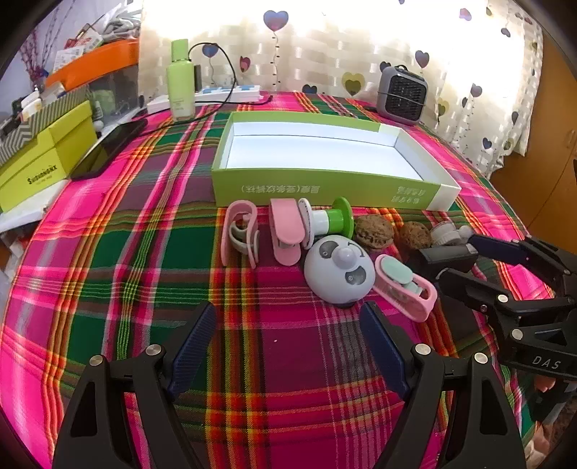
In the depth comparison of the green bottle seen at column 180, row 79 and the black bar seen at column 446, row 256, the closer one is the black bar.
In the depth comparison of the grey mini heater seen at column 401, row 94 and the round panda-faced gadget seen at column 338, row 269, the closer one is the round panda-faced gadget.
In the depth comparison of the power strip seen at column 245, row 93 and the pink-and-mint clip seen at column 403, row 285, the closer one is the pink-and-mint clip.
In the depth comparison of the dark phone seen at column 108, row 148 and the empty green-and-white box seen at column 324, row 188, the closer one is the empty green-and-white box.
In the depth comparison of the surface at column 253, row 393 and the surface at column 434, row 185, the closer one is the surface at column 253, row 393.
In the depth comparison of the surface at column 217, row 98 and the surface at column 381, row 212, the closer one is the surface at column 381, row 212.
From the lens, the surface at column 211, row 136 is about twenty-six centimetres away.
